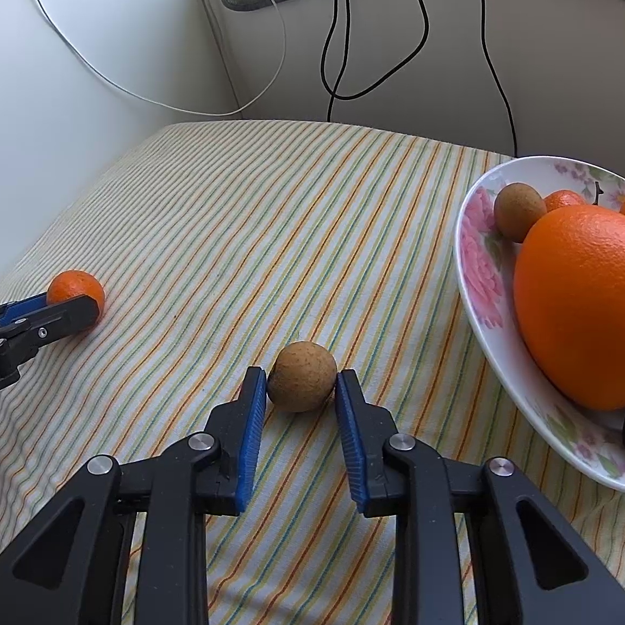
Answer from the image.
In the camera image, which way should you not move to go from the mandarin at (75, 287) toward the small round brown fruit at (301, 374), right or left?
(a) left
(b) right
(a) left
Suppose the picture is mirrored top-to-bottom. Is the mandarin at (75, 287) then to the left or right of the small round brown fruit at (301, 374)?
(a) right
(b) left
(b) left
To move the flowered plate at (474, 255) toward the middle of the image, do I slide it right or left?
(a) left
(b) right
(a) left
